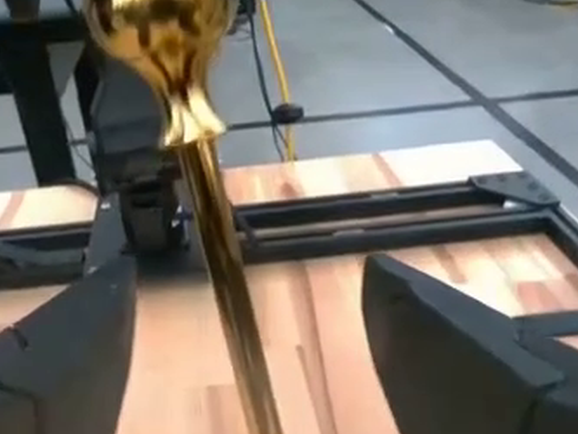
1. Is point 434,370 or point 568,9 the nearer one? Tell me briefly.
It looks like point 434,370 is nearer.
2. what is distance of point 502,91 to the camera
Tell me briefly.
The depth is 301.7 centimeters.
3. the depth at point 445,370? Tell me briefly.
It's about 8.3 centimeters away.
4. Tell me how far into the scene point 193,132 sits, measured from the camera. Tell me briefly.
8.1 centimeters or so.
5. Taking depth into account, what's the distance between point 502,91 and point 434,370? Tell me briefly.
318.2 centimeters or so.
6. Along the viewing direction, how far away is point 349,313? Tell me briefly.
Depth: 48.0 centimeters.
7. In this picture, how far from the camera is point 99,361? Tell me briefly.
The depth is 7.6 centimeters.
